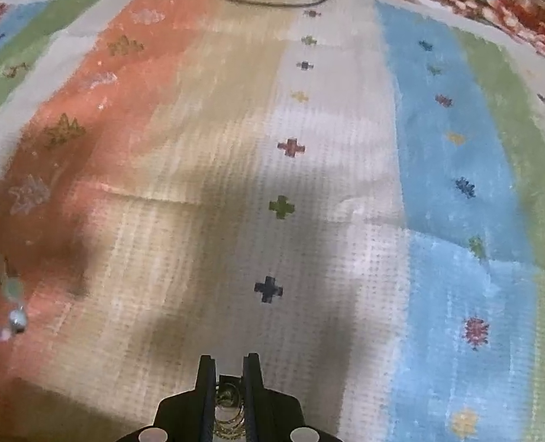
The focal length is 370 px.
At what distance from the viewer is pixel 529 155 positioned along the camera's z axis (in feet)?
0.988

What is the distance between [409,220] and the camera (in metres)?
0.236

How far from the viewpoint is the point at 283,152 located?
26.4 centimetres

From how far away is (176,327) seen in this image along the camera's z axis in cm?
19.2

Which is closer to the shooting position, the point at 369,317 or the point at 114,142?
the point at 369,317

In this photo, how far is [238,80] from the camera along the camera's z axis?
1.014 feet

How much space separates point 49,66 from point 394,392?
437 millimetres

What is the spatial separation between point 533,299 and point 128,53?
1.387 ft

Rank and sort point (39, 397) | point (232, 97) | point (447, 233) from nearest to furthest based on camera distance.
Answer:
1. point (39, 397)
2. point (447, 233)
3. point (232, 97)

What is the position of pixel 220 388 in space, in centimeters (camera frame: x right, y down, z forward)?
(-1.7, 5.6, 11.2)

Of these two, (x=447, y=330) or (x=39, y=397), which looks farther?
(x=447, y=330)

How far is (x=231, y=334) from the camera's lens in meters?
0.193

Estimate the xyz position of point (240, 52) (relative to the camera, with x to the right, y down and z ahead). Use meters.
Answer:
(-0.027, -0.169, 0.334)

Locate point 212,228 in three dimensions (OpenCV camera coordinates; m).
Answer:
(-0.037, 0.005, 0.228)

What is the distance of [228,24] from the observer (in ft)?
1.193

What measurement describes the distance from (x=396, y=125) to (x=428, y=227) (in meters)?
0.102

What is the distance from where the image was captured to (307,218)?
23.4 cm

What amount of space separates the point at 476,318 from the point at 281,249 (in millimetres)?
136

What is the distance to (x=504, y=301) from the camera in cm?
21.2

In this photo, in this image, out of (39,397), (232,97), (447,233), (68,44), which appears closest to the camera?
(39,397)

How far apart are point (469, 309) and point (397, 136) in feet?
0.487

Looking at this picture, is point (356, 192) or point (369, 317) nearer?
point (369, 317)

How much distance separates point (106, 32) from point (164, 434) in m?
0.431
